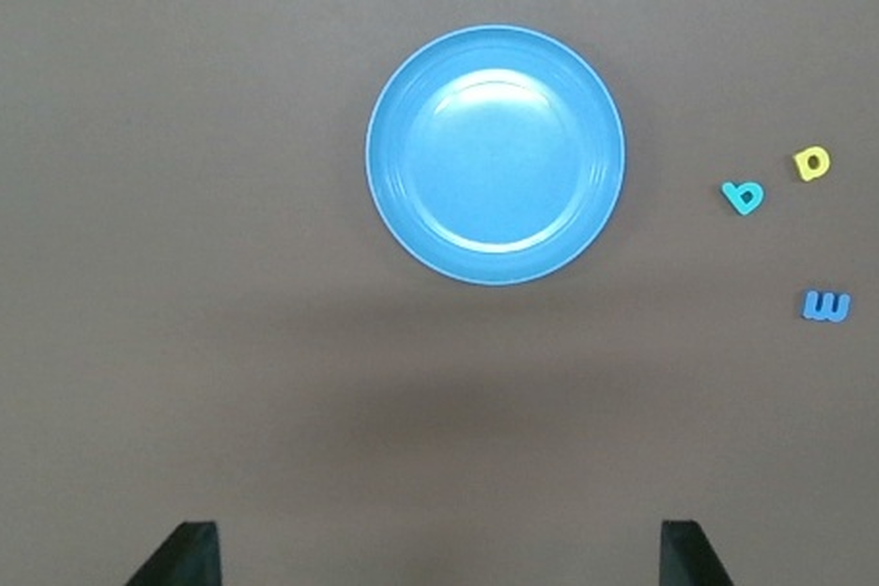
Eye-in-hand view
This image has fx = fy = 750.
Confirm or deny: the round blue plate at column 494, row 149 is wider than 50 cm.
No
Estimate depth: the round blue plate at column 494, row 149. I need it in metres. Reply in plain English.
From the lens, the round blue plate at column 494, row 149 is about 0.588 m away.
